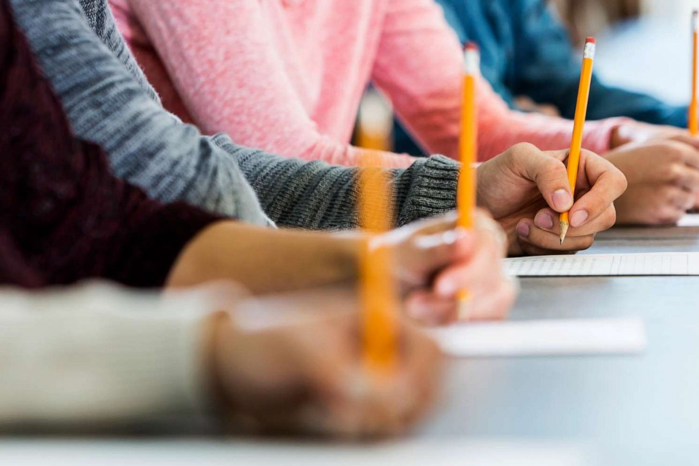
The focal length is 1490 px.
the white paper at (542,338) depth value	1084 mm
